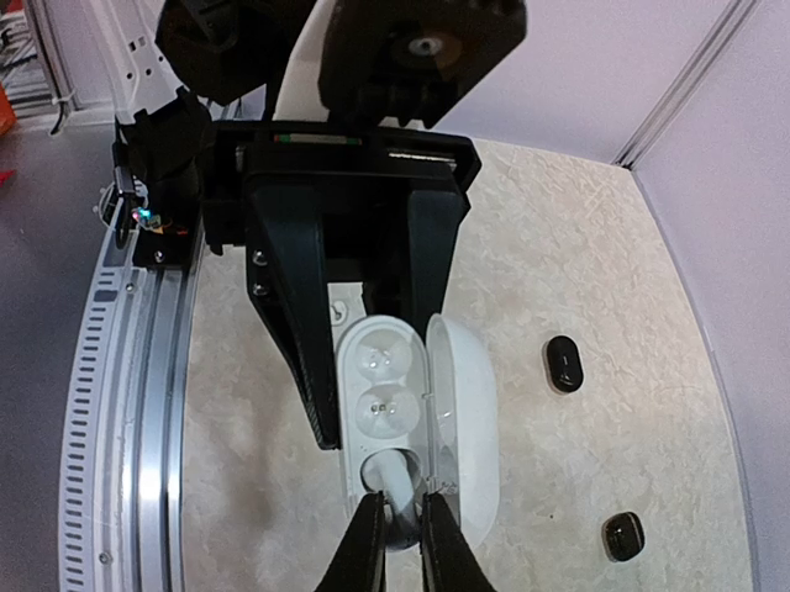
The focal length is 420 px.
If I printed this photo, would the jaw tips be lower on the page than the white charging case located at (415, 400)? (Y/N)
Y
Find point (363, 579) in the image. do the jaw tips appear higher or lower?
higher
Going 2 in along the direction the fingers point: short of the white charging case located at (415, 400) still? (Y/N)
N
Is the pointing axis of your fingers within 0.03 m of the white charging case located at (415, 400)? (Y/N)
Y
